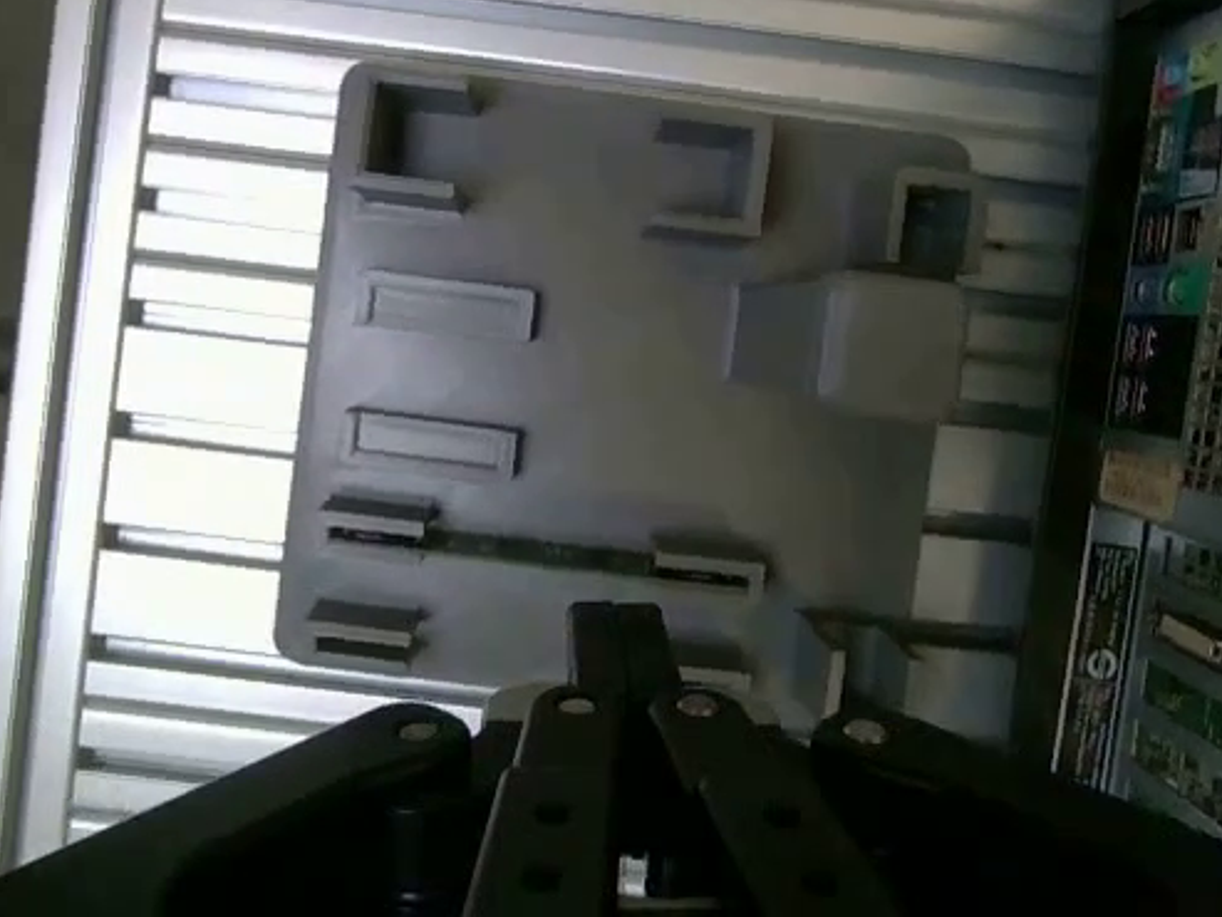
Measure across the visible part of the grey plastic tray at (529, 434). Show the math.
Actual size ~ 21.6 cm
Edge pixels: (311, 359), (933, 435)
Apparent size = sqrt((933 - 311)**2 + (435 - 359)**2) = 627 px
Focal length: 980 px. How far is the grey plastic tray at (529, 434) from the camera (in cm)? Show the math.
Distance from the camera = focal length * actual size / apparent size = 980 * 21.6 / 627 = 33.8 cm
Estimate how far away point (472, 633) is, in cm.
33.3
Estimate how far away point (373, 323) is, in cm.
32.7
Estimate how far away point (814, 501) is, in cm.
33.4
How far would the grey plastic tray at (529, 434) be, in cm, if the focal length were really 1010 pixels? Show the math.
Distance from the camera = focal length * actual size / apparent size = 1010 * 21.6 / 627 = 34.8 cm
